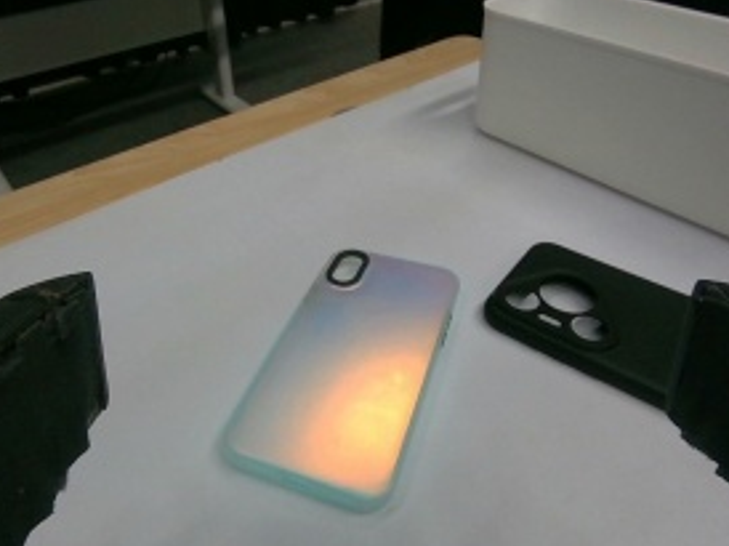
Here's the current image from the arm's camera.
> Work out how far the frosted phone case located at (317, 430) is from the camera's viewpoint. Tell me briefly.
That's 0.242 meters.
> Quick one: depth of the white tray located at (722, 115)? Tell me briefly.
0.313 meters, roughly.
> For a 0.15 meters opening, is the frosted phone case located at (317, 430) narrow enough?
Yes
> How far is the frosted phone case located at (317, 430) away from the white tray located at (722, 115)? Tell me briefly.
Looks like 0.277 meters.
